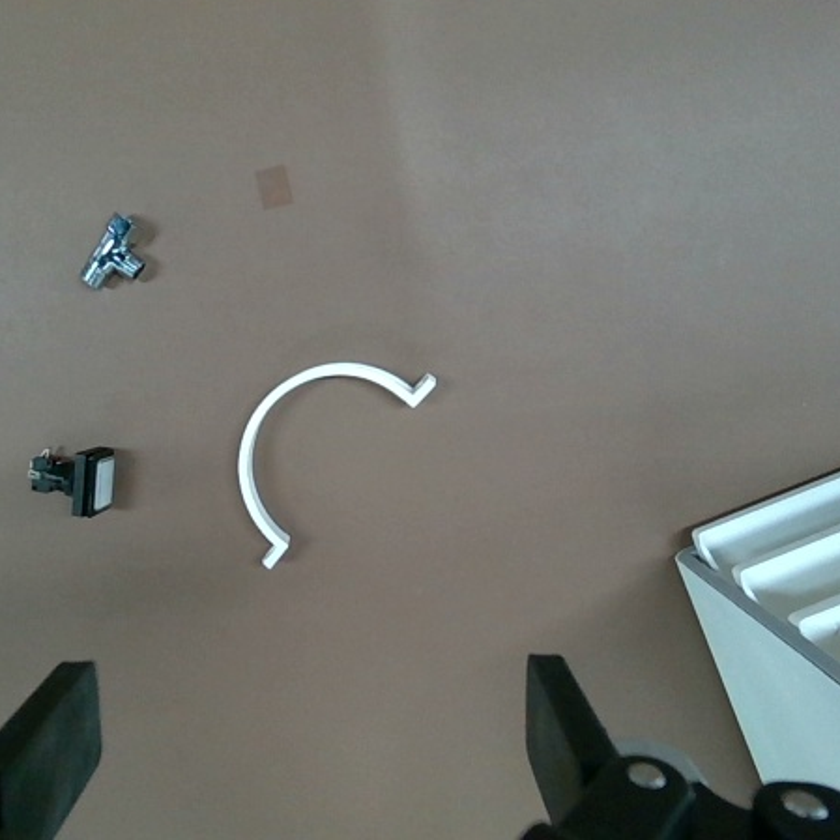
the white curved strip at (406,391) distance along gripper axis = 40.1cm
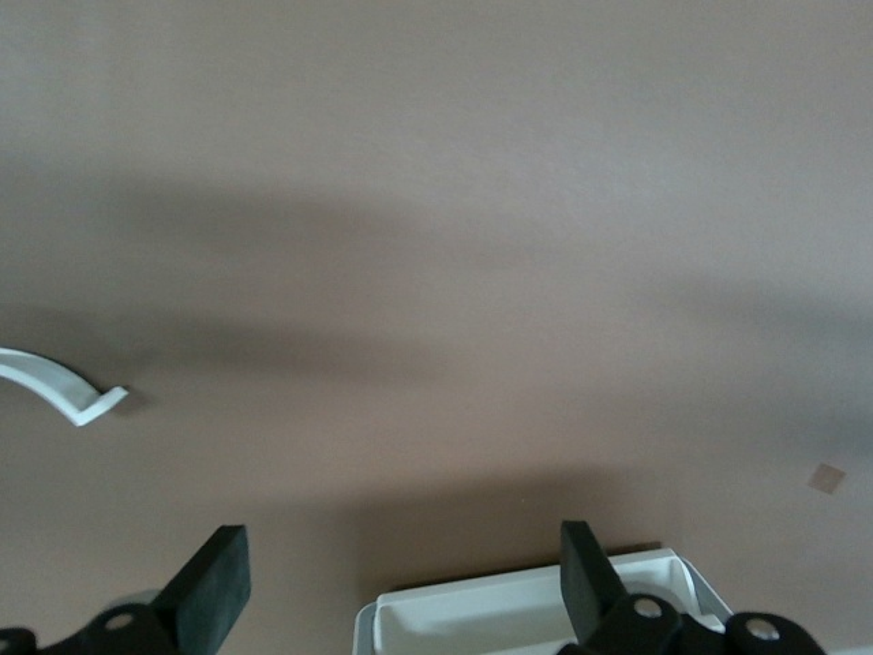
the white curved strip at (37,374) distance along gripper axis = 17.2cm
